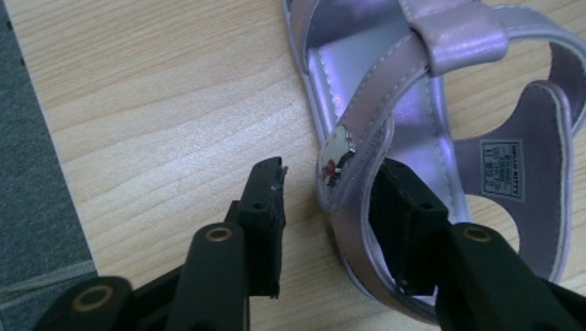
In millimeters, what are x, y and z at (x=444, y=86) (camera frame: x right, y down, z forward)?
(67, -35, 139)

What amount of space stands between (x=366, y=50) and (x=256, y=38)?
4.8 centimetres

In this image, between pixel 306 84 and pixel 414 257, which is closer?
pixel 414 257

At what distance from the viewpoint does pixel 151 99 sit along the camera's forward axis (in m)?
0.136

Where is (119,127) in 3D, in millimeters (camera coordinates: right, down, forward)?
(-75, -17, 135)

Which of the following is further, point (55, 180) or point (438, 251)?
point (55, 180)

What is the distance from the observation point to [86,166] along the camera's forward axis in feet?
0.436

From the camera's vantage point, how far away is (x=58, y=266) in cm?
73.4

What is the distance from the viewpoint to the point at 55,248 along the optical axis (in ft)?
2.411

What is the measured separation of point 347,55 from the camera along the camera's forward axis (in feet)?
0.434

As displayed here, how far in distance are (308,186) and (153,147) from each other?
2.70 inches

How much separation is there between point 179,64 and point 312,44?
5.9 cm

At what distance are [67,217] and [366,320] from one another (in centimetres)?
83.1

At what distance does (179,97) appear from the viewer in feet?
0.446

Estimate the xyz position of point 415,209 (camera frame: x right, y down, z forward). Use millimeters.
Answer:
(28, 10, 71)

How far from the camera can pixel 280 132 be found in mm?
136

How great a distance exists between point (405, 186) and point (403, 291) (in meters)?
0.026

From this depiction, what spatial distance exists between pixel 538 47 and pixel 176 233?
181 mm

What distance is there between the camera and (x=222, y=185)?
134 mm

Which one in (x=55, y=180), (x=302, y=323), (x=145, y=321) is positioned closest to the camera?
(x=145, y=321)

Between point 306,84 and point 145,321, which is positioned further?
point 306,84

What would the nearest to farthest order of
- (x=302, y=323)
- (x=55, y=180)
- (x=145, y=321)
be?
(x=145, y=321) < (x=302, y=323) < (x=55, y=180)

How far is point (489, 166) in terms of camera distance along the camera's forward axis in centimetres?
9.4
